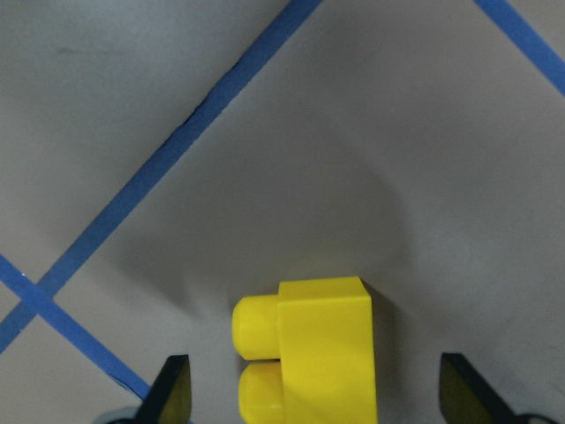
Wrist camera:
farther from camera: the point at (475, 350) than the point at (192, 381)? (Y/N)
Y.
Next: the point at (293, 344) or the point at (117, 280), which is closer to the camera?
The point at (293, 344).
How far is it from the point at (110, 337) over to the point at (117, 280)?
0.026 m.
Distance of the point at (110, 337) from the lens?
0.179 m.
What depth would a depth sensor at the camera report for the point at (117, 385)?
0.182 m.
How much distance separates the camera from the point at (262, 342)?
0.161 m.
